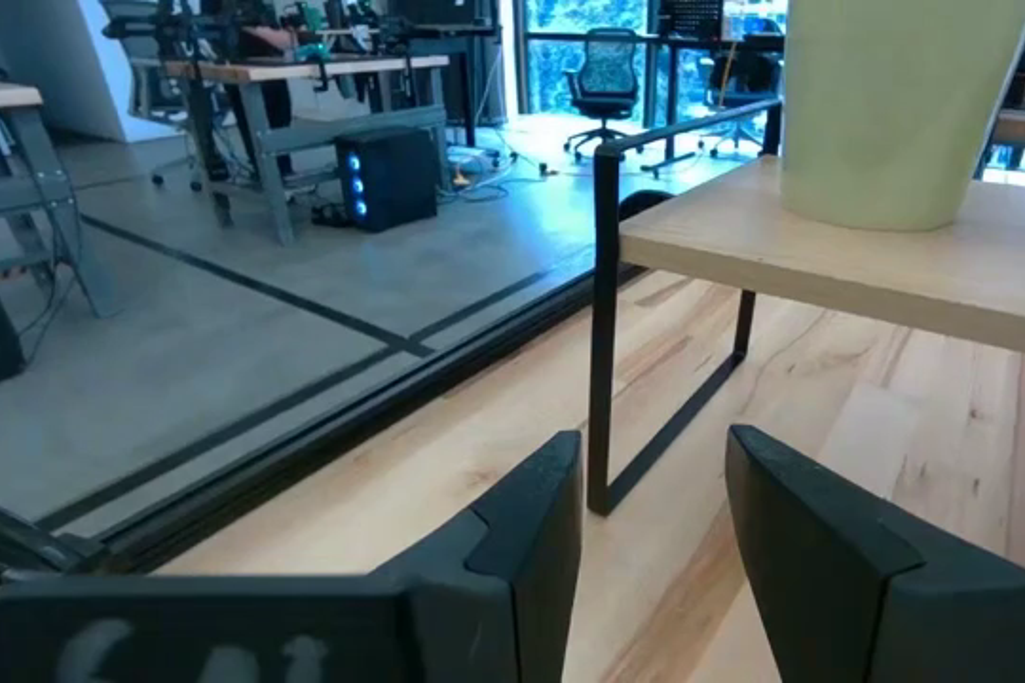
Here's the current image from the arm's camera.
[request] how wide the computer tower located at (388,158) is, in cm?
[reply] 52.9 centimeters
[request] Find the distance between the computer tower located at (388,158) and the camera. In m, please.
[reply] 3.164 meters
